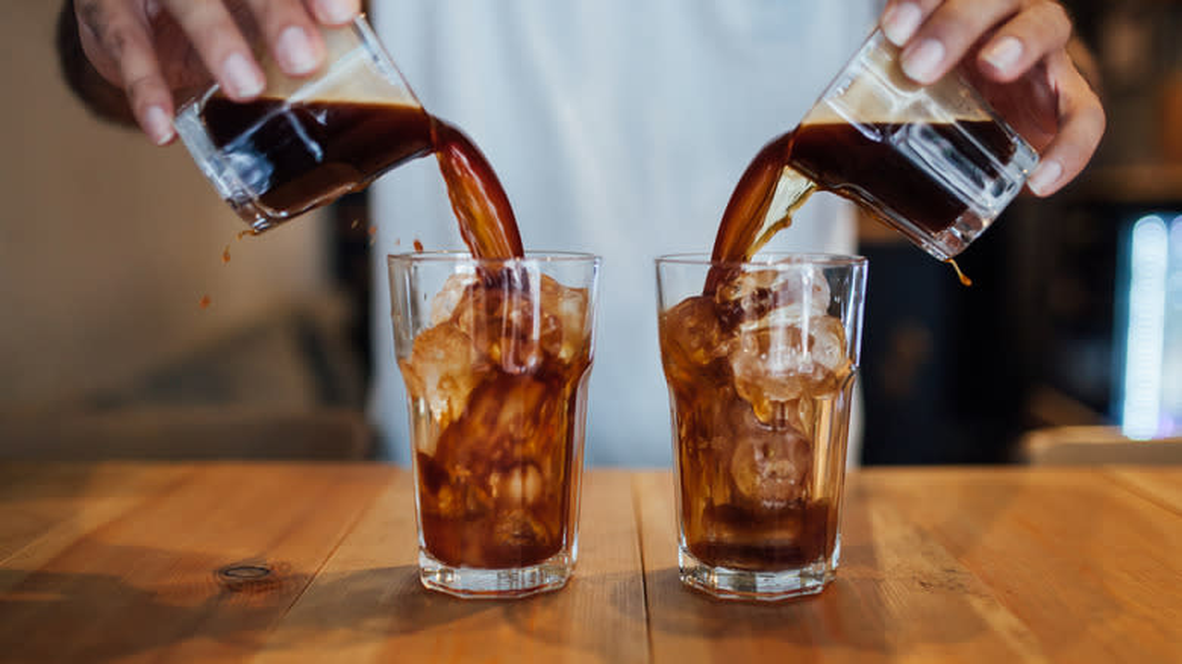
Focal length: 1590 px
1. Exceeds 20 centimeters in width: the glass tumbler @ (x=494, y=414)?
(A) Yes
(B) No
B
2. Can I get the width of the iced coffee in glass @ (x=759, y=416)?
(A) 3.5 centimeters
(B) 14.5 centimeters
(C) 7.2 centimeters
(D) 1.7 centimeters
C
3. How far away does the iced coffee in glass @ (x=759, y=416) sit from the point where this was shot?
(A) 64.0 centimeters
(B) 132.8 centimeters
A
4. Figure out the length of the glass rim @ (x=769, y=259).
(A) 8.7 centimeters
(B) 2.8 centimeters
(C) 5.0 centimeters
A
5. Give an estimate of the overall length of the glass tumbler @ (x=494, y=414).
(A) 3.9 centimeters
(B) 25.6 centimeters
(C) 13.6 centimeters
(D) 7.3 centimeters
C
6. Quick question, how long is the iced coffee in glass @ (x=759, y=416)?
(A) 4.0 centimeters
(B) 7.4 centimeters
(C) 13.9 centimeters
C
